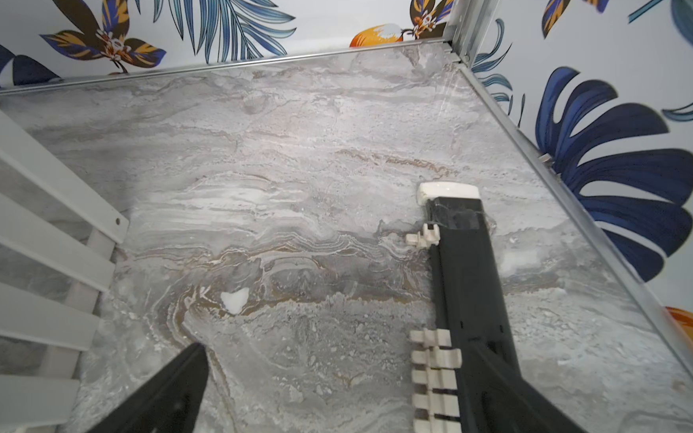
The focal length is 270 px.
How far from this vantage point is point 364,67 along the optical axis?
1.202 feet

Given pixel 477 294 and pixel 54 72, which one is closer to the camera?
pixel 477 294

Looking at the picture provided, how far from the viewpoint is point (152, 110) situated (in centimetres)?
31.1

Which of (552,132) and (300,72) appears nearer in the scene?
(552,132)

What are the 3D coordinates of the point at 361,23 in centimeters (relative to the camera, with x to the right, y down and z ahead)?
(2.3, -27.9, 40.3)

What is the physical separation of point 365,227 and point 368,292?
0.176 ft

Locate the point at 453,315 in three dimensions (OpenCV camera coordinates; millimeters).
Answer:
(72, 62, 183)

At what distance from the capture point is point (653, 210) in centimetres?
23.1

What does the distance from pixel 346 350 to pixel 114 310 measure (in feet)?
0.58

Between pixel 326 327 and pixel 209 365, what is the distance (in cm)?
8.4

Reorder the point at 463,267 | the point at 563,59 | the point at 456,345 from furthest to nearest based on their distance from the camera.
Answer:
the point at 563,59, the point at 463,267, the point at 456,345

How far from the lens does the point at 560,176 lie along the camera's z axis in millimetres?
294

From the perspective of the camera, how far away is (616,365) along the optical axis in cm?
19.5

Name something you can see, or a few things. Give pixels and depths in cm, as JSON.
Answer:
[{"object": "black bar", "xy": [460, 263], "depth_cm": 20.2}]

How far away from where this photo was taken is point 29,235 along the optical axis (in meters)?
0.14

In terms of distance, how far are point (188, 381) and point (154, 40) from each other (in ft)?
1.47

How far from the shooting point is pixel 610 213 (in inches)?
10.11

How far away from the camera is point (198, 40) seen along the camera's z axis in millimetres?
369
